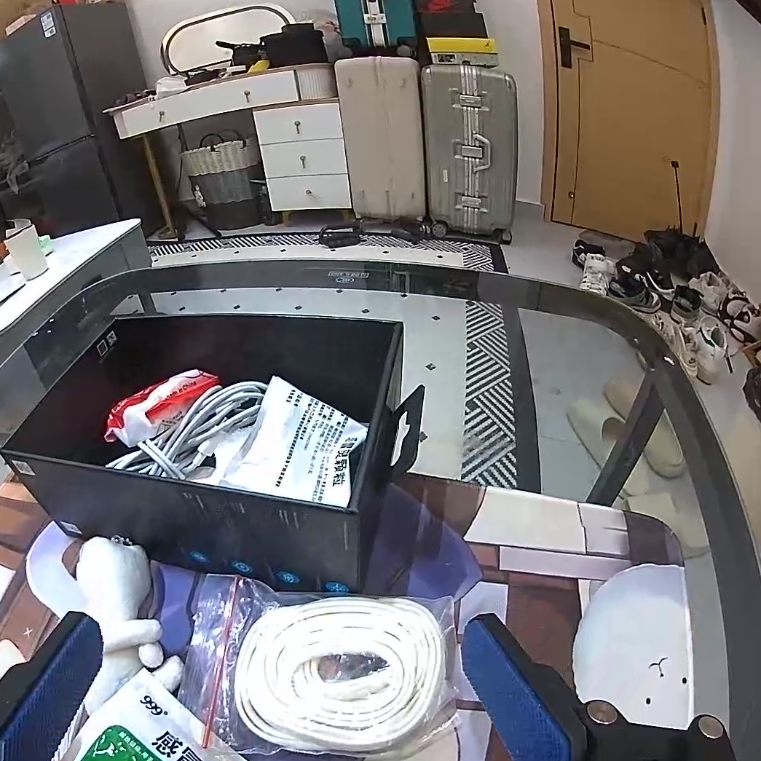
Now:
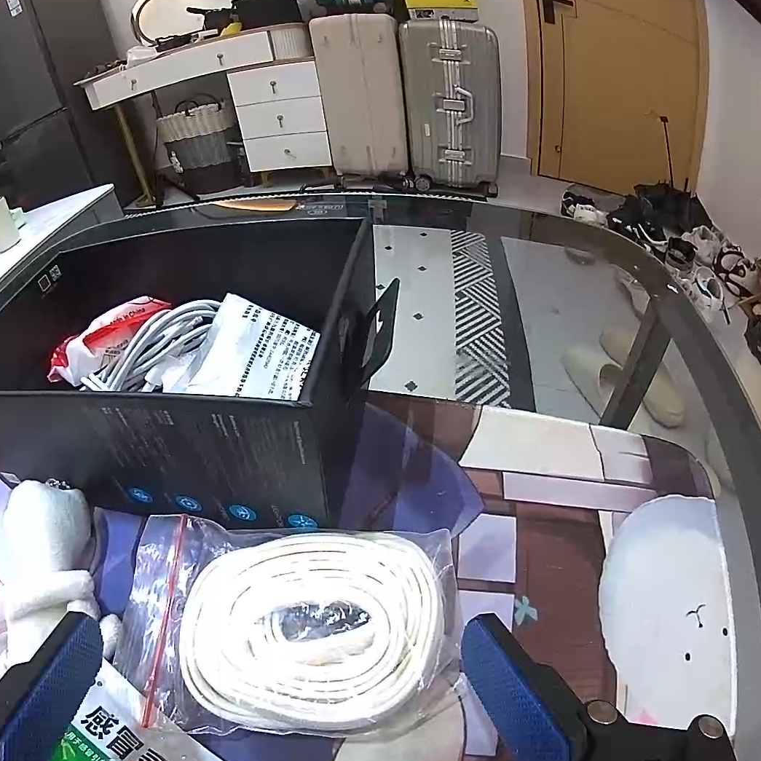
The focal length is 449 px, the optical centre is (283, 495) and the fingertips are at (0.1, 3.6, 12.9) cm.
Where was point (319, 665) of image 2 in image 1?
[348, 700]
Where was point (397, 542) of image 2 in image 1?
[411, 606]
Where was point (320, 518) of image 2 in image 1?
[352, 586]
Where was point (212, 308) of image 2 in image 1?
[260, 390]
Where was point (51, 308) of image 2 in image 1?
[106, 371]
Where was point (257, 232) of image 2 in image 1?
[301, 325]
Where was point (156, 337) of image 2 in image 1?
[210, 414]
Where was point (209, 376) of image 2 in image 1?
[259, 456]
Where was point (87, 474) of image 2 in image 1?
[148, 533]
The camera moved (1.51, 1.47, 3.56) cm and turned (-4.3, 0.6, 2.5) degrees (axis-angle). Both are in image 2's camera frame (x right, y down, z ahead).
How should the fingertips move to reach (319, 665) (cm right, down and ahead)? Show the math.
Match in image 1: (348, 700)
Lens distortion: too large to triangulate
Depth by eye ≈ 12.2 cm
Right of the camera ≈ 1.0 cm
Down from the camera ≈ 4.9 cm
From the fingertips = (right, down, depth) - fingertips = (1.0, 4.9, 12.2) - (0.1, 3.6, 12.9) = (0.9, 1.3, -0.7) cm
If I closed now, would that point be between the fingertips? maybe
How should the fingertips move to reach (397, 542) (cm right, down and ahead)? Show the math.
Match in image 1: (411, 606)
Lens distortion: too large to triangulate
Depth by eye ≈ 13.9 cm
Right of the camera = (x - centre x) × depth / focal length = (397 - 283) × 13.9 / 449 = 3.5 cm
Down from the camera = (y - centre y) × depth / focal length = (542 - 495) × 13.9 / 449 = 1.5 cm
From the fingertips = (right, down, depth) - fingertips = (3.5, 1.5, 13.9) - (0.1, 3.6, 12.9) = (3.4, -2.1, 1.0) cm
If I closed now, would that point be between the fingertips? no
